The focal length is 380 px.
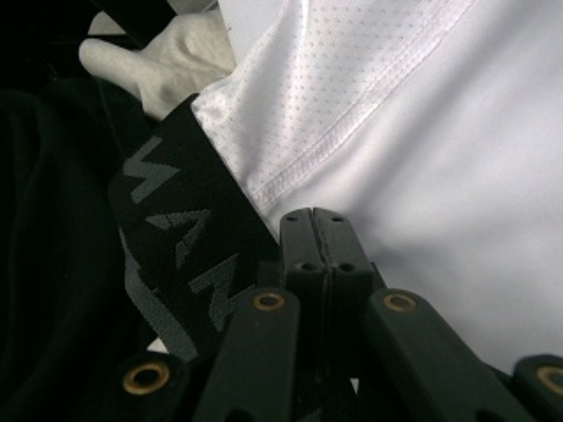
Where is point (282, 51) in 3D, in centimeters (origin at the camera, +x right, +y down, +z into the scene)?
(0.0, -5.8, 14.0)

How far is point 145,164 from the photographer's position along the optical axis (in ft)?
0.516

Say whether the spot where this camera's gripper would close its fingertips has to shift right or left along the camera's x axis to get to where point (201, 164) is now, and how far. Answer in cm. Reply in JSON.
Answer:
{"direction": "left", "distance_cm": 3.7}

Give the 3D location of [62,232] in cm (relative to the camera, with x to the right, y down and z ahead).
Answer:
(-12.6, 1.3, 21.5)

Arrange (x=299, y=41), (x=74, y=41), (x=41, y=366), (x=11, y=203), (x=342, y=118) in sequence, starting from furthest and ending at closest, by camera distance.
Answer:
(x=74, y=41) → (x=11, y=203) → (x=41, y=366) → (x=299, y=41) → (x=342, y=118)

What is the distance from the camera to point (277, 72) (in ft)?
0.465

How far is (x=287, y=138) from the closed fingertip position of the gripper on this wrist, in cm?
3.7

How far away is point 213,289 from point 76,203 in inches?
5.17

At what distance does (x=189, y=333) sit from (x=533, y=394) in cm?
10.6

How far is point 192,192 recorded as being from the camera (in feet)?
0.467

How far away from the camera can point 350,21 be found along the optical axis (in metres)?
0.125

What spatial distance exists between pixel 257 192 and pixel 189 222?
1.08 inches

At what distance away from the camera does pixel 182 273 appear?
13.7 cm

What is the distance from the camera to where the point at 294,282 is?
7.8 cm

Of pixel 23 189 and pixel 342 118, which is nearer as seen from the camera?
pixel 342 118

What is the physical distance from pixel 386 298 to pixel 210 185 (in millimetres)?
87

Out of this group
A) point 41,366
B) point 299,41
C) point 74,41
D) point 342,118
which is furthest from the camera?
point 74,41

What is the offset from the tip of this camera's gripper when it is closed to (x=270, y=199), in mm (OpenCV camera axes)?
(-10, -11, 27)

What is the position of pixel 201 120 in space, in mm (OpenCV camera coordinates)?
(-32, -36, 151)

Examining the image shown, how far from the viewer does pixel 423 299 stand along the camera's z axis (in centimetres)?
7.1

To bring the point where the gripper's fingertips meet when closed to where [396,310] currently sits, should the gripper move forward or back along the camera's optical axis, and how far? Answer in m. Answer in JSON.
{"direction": "back", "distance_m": 0.045}

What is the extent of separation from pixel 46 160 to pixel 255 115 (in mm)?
154

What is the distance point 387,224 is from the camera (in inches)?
4.06

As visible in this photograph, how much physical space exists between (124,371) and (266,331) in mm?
22

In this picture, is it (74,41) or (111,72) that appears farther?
(74,41)

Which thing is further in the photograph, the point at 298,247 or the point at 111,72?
the point at 111,72

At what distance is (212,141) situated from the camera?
5.83 inches
